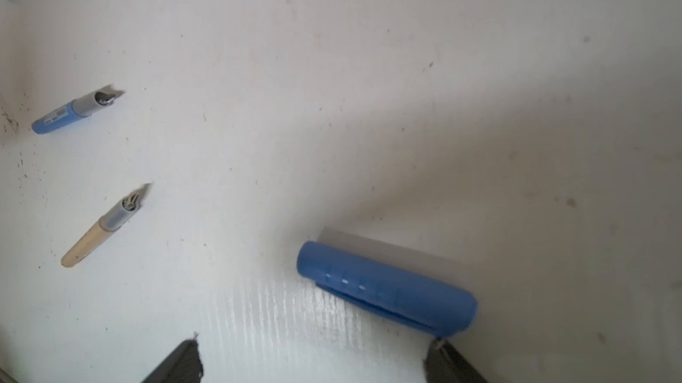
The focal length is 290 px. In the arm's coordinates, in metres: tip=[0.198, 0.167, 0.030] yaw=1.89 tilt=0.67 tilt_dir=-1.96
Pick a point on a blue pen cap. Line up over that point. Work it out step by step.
Blue pen cap: at (401, 295)
Going straight down, the gripper lands at: (342, 323)
Gap right in the picture: about 0.024 m
Gap up in the picture: about 0.019 m
Picture right, in the arm's axes = (cos(yaw), sin(yaw)) = (cos(1.89), sin(1.89)) = (-0.314, 0.949)
Picture up, in the arm's axes = (-sin(yaw), cos(yaw)) = (-0.949, -0.314)
Move = gap right * picture right + gap up * picture up = 0.024 * (-0.314, 0.949) + 0.019 * (-0.949, -0.314) = (-0.026, 0.017) m
New position = tip + move = (0.198, 0.167) + (-0.026, 0.017) = (0.172, 0.184) m
Distance to move = sqrt((-0.026)^2 + 0.017^2) = 0.031 m
Lined up before moving (within 0.02 m)? 0.031 >= 0.02, so no
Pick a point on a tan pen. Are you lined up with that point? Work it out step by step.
Tan pen: at (109, 222)
Going straight down, the gripper lands at: (342, 323)
Gap right in the picture: about -0.152 m
Gap up in the picture: about 0.026 m
Picture right, in the arm's axes = (cos(yaw), sin(yaw)) = (cos(1.89), sin(1.89)) = (-0.314, 0.949)
Picture up, in the arm's axes = (-sin(yaw), cos(yaw)) = (-0.949, -0.314)
Move = gap right * picture right + gap up * picture up = -0.152 * (-0.314, 0.949) + 0.026 * (-0.949, -0.314) = (0.023, -0.152) m
New position = tip + move = (0.198, 0.167) + (0.023, -0.152) = (0.221, 0.015) m
Distance to move = sqrt(0.023^2 + (-0.152)^2) = 0.154 m
Lined up (within 0.02 m)? 0.154 >= 0.02, so no
